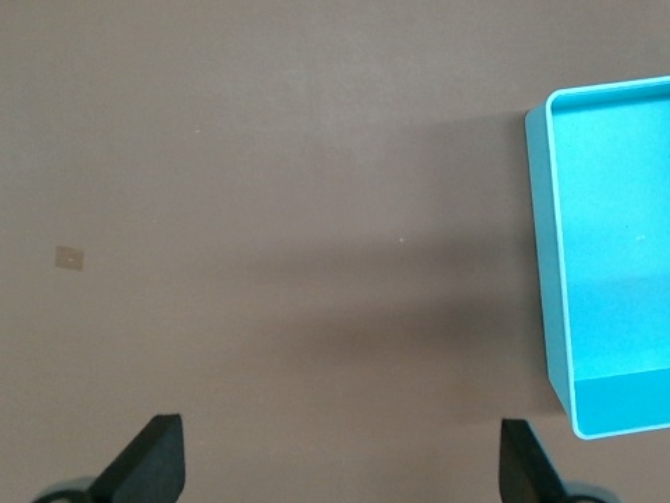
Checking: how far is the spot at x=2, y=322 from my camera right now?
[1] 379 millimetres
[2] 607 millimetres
2
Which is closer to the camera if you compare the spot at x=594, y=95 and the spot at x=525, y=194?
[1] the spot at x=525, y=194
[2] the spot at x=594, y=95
2
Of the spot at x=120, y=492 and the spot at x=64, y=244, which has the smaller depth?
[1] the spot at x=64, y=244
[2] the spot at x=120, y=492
2
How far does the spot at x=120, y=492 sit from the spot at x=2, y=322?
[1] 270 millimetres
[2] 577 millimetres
2
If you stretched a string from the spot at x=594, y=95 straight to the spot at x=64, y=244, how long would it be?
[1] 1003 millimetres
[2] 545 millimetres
2
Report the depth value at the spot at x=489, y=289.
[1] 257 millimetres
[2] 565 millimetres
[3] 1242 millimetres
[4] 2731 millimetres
2
